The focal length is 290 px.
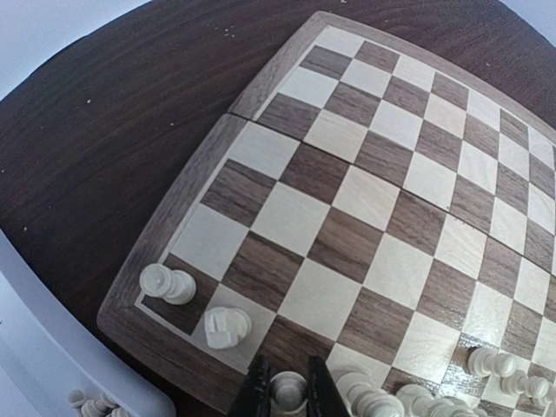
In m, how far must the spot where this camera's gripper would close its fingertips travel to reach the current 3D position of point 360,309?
0.052

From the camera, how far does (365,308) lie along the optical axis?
0.431 feet

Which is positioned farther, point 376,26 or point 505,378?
point 376,26

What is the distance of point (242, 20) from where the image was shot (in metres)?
0.244

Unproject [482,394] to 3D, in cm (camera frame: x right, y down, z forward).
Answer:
(10.6, 9.6, 11.3)

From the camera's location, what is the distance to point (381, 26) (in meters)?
0.246

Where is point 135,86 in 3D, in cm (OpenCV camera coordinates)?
(-13.0, -11.2, 21.3)

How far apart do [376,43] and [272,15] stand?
0.389 ft

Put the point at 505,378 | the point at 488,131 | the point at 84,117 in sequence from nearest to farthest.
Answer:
1. the point at 505,378
2. the point at 488,131
3. the point at 84,117

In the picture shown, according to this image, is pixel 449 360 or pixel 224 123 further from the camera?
pixel 224 123

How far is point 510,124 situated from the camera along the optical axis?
0.576 feet

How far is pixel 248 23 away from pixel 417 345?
0.972 ft

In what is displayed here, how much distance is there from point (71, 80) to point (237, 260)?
26.7 cm

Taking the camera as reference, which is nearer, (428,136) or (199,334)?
(199,334)

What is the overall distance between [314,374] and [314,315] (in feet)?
0.185

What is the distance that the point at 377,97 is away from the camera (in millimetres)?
176

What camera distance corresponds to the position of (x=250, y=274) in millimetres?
137

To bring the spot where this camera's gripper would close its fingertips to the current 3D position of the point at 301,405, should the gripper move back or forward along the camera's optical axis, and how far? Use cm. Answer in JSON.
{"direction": "back", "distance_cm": 2.6}

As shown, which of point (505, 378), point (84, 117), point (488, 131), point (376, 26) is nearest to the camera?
point (505, 378)

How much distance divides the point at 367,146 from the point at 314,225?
0.192ft

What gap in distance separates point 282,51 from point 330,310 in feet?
0.577

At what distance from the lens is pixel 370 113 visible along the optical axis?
6.73 inches

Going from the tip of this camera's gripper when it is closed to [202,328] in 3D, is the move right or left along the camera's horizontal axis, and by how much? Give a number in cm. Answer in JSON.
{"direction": "left", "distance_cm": 4.0}

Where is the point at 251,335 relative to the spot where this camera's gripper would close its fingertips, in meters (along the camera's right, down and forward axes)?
(-0.017, 0.002, 0.034)

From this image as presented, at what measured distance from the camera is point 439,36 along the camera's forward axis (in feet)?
0.810

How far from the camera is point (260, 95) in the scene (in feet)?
0.569

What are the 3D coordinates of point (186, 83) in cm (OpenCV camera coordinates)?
(-8.1, -10.8, 21.2)
